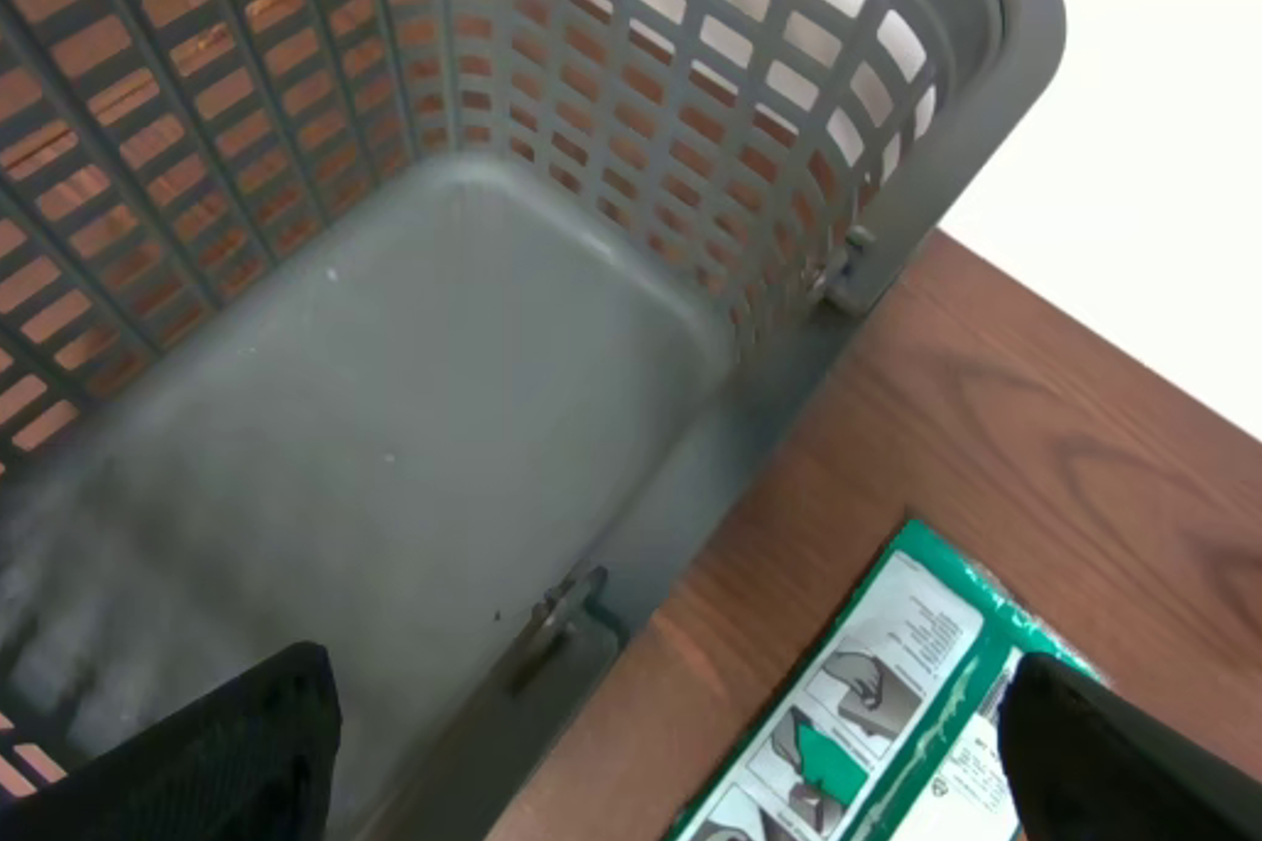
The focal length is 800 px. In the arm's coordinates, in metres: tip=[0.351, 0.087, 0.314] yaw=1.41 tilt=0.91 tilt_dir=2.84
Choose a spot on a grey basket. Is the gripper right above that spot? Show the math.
Grey basket: pixel (623, 158)
Going straight down, the gripper lands at: (548, 766)
Error right in the image ≈ 0.014 m
Error up in the image ≈ 0.303 m
Image right, in the arm's axes = (cos(yaw), sin(yaw)) = (cos(1.41), sin(1.41)) = (0.160, 0.987)
Image up, in the arm's axes = (-sin(yaw), cos(yaw)) = (-0.987, 0.160)
Move = error right × image right + error up × image up = 0.014 × (0.160, 0.987) + 0.303 × (-0.987, 0.160) = (-0.297, 0.062) m
New position = tip + move = (0.351, 0.087) + (-0.297, 0.062) = (0.054, 0.149) m
Length of the move = √((-0.297)² + 0.062²) = 0.303 m
Lined up (within 0.02 m)? 0.303 ≥ 0.02, so no
